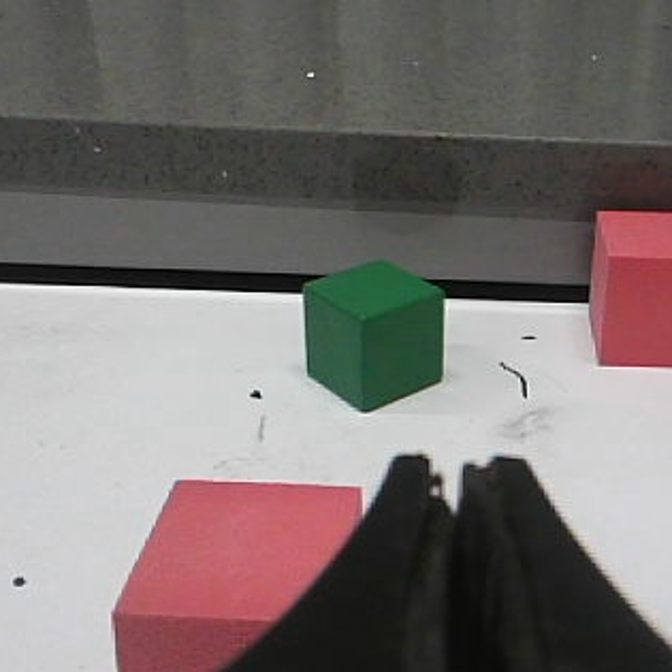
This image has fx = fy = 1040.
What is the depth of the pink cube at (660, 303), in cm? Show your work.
True size ~ 8.0 cm
Endpoints: (659, 366), (663, 213)
Size in the image = sqrt((663 - 659)**2 + (366 - 213)**2) = 153 px
Depth = focal length * true size / size in the image = 1040 * 8.0 / 153 = 54.4 cm
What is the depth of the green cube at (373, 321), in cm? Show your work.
True size ~ 7.0 cm
Endpoints: (373, 263), (373, 408)
Size in the image = 408 - 263 = 145 px
Depth = focal length * true size / size in the image = 1040 * 7.0 / 145 = 50.2 cm
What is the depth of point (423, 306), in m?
0.48
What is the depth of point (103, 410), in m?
0.47
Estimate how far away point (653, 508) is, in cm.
42.2
